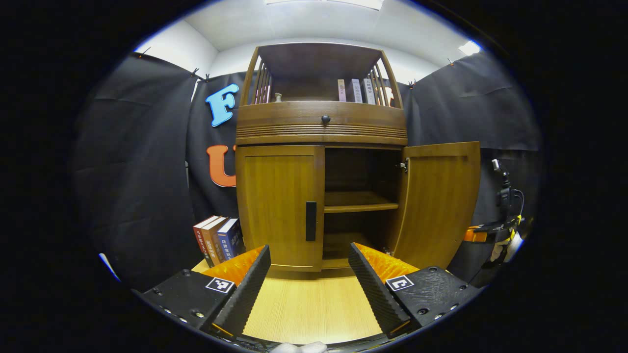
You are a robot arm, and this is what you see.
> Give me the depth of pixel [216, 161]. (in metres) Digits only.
0.839
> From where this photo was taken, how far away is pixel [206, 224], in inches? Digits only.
18.7
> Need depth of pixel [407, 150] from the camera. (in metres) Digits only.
0.411
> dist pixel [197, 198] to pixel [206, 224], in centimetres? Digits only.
50.7
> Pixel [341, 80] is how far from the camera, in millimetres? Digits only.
597
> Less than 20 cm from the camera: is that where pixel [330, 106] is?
no
